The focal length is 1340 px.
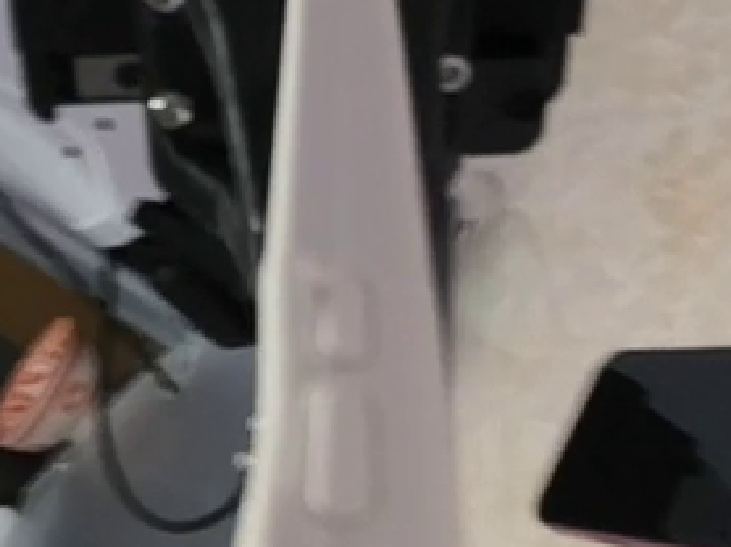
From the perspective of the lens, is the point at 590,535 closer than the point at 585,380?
Yes

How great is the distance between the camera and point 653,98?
1.922 feet

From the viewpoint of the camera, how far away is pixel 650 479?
429 millimetres

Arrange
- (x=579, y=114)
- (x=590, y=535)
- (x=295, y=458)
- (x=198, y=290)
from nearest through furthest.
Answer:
(x=295, y=458) → (x=590, y=535) → (x=198, y=290) → (x=579, y=114)

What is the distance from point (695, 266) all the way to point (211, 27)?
34.5 cm

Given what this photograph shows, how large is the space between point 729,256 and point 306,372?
0.414 m

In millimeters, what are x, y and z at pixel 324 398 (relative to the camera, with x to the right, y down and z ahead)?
(-2, 7, 80)

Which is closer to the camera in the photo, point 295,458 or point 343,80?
point 295,458

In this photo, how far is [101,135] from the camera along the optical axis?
0.549m

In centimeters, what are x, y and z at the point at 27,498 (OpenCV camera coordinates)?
(-27.4, 18.4, 106.7)

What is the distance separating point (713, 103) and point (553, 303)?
0.349 feet

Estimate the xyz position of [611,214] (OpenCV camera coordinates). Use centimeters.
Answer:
(10.4, -2.5, 56.2)

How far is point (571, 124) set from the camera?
0.638 meters

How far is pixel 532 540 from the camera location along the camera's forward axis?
47.9cm

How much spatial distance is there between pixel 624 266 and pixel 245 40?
1.242 feet

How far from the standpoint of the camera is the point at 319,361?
0.083 m

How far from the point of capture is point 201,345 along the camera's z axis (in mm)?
918

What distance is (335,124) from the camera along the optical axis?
112 mm

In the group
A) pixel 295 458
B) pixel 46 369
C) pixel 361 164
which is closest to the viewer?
pixel 295 458

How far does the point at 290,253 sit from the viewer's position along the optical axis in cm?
9.4

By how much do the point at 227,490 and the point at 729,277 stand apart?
35.9cm

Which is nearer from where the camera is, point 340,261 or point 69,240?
point 340,261

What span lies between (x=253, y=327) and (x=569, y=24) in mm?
381
